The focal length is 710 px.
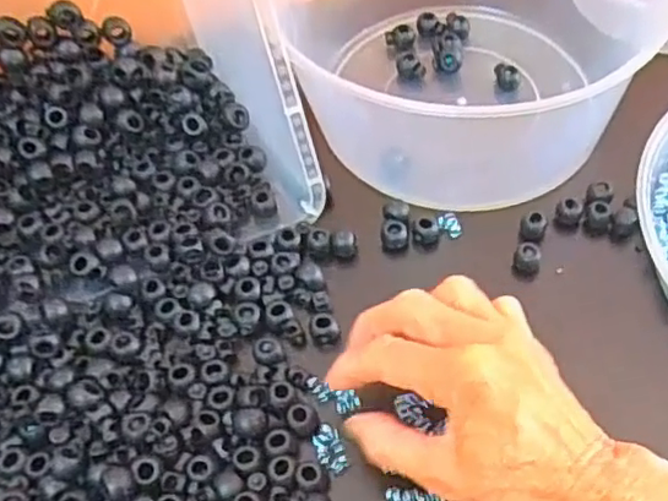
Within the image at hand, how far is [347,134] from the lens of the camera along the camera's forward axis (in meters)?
0.44

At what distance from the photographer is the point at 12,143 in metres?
0.46

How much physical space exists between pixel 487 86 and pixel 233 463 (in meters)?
0.30

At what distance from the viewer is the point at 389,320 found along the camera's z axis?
1.067 feet

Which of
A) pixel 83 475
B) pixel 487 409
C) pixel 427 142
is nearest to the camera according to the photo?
pixel 487 409

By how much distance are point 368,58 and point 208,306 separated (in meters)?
0.21

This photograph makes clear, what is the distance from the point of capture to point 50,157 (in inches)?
17.80

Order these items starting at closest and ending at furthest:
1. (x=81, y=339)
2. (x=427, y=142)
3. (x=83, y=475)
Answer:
1. (x=83, y=475)
2. (x=81, y=339)
3. (x=427, y=142)

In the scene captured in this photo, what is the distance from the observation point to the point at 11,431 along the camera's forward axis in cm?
37.0

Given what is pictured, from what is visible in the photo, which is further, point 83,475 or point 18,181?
point 18,181

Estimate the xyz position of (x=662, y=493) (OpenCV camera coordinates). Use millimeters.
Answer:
(131, 96, 256)

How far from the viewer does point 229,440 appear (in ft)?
1.15

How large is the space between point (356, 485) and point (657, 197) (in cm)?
23.4

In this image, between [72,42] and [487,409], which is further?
[72,42]

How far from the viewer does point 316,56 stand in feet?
1.65

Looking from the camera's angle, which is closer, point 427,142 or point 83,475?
point 83,475

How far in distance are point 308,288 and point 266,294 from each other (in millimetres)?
22

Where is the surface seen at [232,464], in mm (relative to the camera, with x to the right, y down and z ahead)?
(-47, 103, 343)

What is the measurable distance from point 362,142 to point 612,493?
0.26 meters

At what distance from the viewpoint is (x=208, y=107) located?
46.8 centimetres

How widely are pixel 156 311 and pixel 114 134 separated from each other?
124 millimetres

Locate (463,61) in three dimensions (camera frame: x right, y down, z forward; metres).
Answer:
(0.092, -0.126, 0.507)

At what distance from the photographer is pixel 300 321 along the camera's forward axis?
1.280 ft
